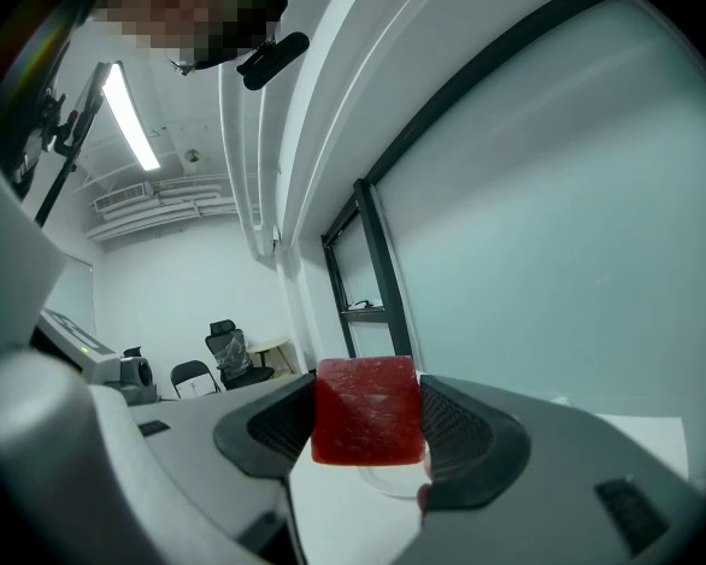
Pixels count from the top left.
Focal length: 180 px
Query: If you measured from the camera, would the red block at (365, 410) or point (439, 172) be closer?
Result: the red block at (365, 410)
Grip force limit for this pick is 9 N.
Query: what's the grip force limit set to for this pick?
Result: 9 N
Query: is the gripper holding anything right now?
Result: Yes, it has a red block held between its two dark fingers.
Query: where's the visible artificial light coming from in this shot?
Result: A long, bright linear light on the ceiling at the upper left is lit.
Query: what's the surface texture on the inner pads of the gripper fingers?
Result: The dark finger pads have a fine, bumpy grid-like texture.
